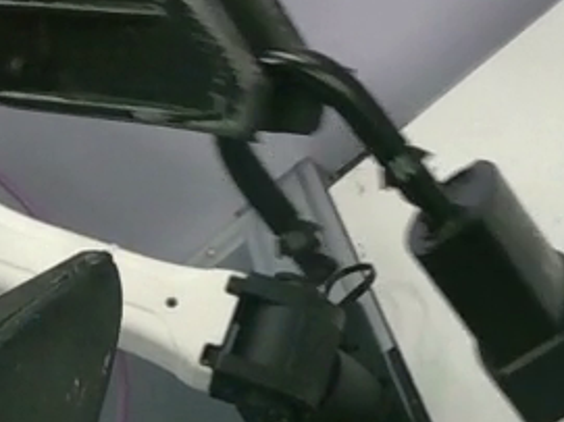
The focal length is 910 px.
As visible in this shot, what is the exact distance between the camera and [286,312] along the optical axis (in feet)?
1.837

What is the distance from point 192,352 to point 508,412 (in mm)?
206

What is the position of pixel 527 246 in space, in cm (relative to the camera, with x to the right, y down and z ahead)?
(5.3, 0.8, 18.9)

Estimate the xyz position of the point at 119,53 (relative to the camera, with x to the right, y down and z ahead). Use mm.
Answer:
(-37, -37, 211)

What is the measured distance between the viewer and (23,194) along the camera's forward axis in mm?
824

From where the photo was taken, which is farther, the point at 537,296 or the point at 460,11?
the point at 460,11

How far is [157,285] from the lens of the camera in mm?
561

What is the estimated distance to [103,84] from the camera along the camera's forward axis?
0.215 m

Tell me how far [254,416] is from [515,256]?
0.408 metres

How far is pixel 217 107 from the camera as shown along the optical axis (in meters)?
0.192

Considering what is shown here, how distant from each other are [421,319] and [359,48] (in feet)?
0.854

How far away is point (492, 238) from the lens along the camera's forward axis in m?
0.183

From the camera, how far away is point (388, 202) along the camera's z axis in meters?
0.766

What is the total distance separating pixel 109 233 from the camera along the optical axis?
0.872 meters

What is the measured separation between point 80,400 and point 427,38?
713 mm

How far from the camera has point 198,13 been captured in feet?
0.631

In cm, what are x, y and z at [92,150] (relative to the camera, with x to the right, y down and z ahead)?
(-16.3, -5.4, 81.5)

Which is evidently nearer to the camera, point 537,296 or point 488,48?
point 537,296

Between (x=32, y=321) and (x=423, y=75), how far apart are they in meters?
0.742

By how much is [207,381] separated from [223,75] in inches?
15.59
